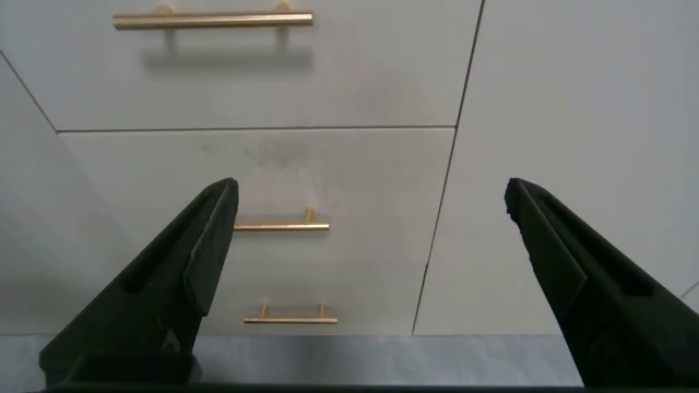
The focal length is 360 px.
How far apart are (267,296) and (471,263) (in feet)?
1.018

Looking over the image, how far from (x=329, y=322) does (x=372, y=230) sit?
8.18 inches

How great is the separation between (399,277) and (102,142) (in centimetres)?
39.5

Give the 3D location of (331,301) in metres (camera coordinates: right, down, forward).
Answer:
(-0.027, 0.171, 0.568)

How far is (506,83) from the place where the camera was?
0.299 metres

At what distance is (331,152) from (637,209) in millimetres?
370

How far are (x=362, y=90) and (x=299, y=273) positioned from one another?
297 millimetres

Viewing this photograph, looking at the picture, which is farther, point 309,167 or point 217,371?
point 217,371

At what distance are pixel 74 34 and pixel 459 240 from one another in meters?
0.434

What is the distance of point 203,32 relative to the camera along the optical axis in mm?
266

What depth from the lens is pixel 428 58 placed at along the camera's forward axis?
0.283 m

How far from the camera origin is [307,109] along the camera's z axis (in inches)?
12.39

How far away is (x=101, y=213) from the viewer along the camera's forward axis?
41.4 cm

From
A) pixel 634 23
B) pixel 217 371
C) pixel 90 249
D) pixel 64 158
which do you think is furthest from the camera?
pixel 217 371

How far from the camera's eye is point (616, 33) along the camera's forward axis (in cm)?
27.0

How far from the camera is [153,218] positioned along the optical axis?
16.51 inches

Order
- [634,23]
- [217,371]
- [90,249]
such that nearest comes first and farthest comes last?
1. [634,23]
2. [90,249]
3. [217,371]

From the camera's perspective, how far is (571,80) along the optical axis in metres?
0.298

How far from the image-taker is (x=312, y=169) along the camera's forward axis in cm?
36.5

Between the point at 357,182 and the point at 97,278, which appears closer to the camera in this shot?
the point at 357,182

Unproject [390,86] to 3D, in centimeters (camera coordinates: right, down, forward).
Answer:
(3.5, -9.1, 30.0)

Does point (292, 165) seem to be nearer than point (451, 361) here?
Yes

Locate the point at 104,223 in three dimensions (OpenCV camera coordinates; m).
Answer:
(-0.294, 0.035, 0.427)
